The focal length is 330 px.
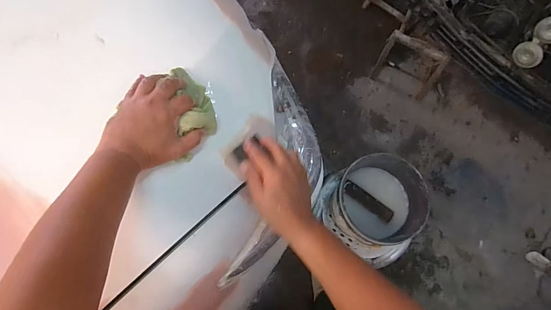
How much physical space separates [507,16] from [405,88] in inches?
21.24

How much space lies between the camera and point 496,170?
168.2 centimetres

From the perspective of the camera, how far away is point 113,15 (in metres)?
0.55

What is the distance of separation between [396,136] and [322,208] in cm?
76.7

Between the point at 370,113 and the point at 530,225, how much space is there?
895 mm

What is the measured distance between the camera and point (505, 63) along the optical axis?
1.32 metres

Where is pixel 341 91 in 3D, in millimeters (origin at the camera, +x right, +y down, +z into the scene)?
(338, -324, 1678)

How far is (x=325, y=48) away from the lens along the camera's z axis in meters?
1.76

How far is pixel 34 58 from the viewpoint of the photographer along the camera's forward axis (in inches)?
19.38

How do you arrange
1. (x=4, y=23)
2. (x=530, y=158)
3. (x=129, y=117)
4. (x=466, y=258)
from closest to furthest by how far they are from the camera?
(x=129, y=117)
(x=4, y=23)
(x=466, y=258)
(x=530, y=158)

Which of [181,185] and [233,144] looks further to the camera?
[233,144]

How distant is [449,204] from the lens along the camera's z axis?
1541 mm

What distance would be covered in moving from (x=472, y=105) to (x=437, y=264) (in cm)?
82.6

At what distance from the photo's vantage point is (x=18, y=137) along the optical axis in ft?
1.42

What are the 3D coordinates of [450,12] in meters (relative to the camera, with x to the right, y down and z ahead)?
(0.724, -0.591, 1.353)

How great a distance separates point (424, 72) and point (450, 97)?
180 mm

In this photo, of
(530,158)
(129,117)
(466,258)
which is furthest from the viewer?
(530,158)

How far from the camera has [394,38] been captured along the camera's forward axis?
1.56m

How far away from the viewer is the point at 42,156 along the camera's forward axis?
1.420 feet

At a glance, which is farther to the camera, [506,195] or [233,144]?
[506,195]

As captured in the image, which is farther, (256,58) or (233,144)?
(256,58)

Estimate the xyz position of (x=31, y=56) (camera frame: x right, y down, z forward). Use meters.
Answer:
(-0.368, -0.148, 0.493)

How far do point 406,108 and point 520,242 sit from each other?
80.8 cm
